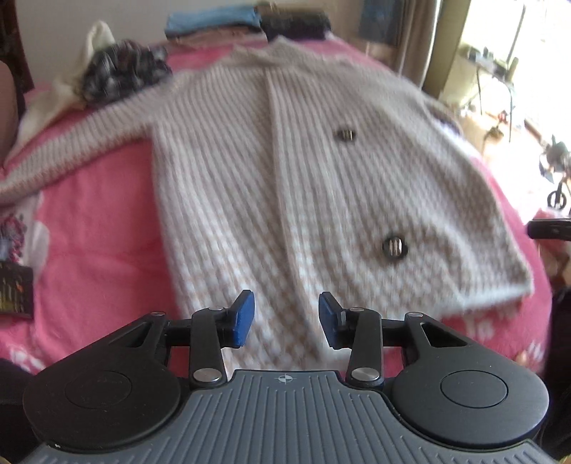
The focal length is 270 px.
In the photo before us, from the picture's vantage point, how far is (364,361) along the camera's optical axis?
68 mm

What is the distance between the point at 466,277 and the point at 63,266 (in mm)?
428

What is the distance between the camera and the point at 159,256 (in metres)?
0.240

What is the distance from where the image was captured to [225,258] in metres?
0.231

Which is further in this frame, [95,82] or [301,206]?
[95,82]

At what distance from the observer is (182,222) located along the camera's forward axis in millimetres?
238

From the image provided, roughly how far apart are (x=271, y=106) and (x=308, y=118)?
0.065m

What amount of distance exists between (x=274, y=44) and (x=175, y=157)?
1.286 ft

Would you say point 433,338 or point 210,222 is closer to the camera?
point 433,338

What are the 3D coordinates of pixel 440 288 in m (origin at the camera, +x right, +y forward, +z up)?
(0.148, 0.226, -0.052)

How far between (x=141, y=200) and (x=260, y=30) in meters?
0.639

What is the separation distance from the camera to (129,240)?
0.245m

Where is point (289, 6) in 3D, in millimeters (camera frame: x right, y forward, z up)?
(9, 577, 672)

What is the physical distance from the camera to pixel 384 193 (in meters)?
0.280

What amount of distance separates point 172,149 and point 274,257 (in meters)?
0.193

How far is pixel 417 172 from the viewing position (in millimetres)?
298

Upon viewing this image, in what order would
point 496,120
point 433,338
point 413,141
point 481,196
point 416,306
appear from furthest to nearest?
point 496,120 → point 413,141 → point 481,196 → point 416,306 → point 433,338

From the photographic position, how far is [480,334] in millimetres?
206

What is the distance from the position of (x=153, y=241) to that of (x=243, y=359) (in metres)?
0.146

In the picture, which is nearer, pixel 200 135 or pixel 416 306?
pixel 416 306

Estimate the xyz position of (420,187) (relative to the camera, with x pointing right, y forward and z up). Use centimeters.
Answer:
(15.6, 28.5, 5.5)

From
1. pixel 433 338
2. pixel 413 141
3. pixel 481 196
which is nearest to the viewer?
pixel 433 338

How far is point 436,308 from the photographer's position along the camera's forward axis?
0.215 meters
